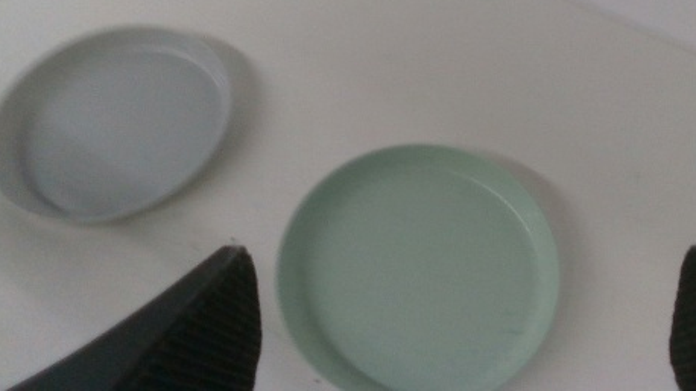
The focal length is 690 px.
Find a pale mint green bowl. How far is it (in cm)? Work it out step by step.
Pixel: (418, 260)
Opposite edges: (278, 267), (558, 267)
Apparent span = 558 - 278 = 280 px
True span: about 18.7 cm
Distance = focal length * true span / apparent span = 690 * 18.7 / 280 = 46.1 cm
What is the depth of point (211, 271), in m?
0.104
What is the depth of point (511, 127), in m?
0.539
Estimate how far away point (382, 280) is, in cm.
46.9
